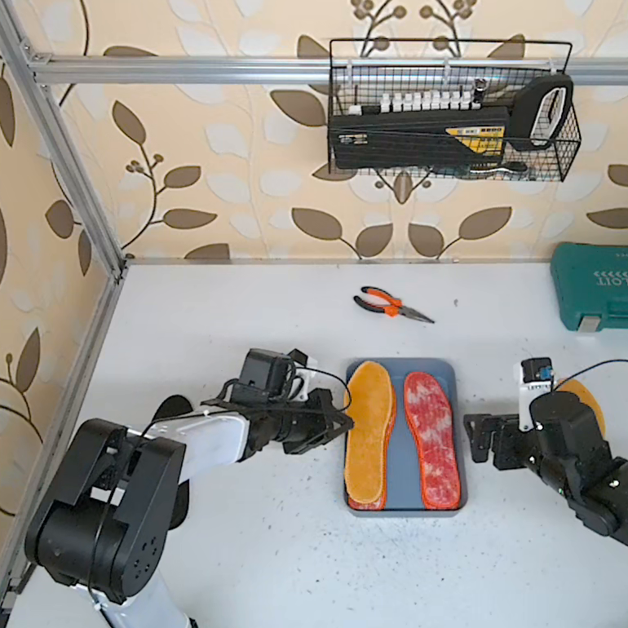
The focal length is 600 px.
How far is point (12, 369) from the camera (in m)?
0.935
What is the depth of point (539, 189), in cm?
113.4
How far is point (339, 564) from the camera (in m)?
0.857
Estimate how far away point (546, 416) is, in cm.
65.8
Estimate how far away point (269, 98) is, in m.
0.988
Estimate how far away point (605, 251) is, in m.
1.181
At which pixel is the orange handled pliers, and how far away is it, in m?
(391, 307), 1.144 m
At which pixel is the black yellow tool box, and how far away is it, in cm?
(362, 137), 84.0 cm
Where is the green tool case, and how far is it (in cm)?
(597, 285), 113.4 cm
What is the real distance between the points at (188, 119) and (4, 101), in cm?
27.2
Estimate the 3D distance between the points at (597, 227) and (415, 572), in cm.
75.3
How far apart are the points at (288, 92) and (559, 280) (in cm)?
60.6
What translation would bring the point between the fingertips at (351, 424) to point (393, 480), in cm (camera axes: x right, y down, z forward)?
6.5, 9.1, 1.0
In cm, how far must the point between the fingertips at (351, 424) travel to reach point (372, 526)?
15.4
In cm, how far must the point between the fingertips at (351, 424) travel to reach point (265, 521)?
19.3
